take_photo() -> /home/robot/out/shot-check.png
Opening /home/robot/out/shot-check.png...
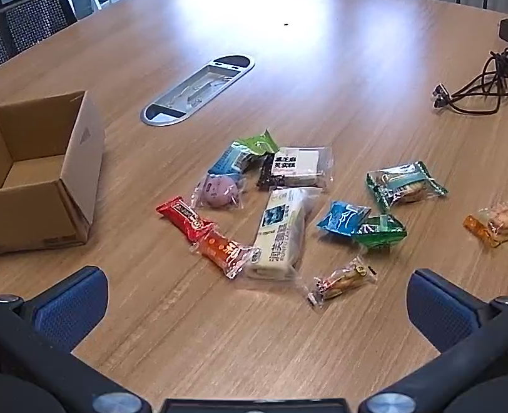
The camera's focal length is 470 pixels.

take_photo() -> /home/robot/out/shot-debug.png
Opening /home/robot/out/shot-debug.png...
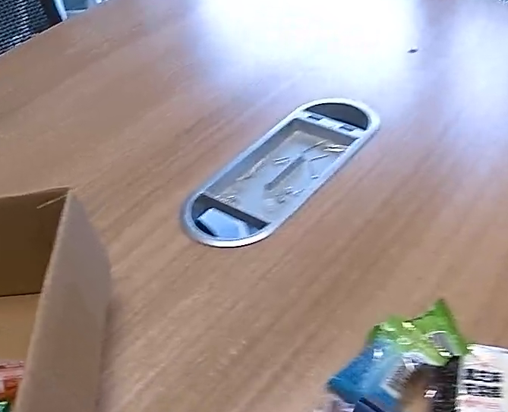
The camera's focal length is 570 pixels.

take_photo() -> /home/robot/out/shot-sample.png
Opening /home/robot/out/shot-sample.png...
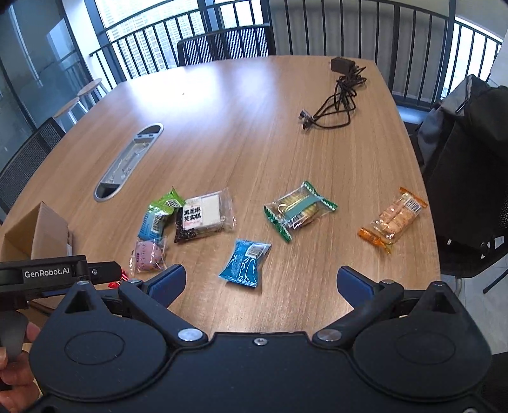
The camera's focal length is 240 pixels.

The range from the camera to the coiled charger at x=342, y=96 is 19 inches.
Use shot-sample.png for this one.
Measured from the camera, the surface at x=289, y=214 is 12 inches away.
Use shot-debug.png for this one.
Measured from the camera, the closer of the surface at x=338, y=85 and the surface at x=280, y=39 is the surface at x=338, y=85.
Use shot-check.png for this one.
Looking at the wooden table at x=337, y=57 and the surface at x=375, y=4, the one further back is the surface at x=375, y=4.
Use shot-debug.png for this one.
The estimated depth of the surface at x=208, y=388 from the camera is 14 inches.
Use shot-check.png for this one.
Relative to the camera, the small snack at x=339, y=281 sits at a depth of 17 inches.
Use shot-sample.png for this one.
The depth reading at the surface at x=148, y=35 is 55 inches.
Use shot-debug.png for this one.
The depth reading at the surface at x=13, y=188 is 22 inches.
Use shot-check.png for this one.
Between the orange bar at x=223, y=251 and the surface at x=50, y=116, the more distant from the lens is the surface at x=50, y=116.
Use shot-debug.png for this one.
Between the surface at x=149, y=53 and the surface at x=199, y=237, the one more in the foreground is the surface at x=199, y=237.
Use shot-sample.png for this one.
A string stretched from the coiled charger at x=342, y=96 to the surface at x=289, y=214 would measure 14 inches.
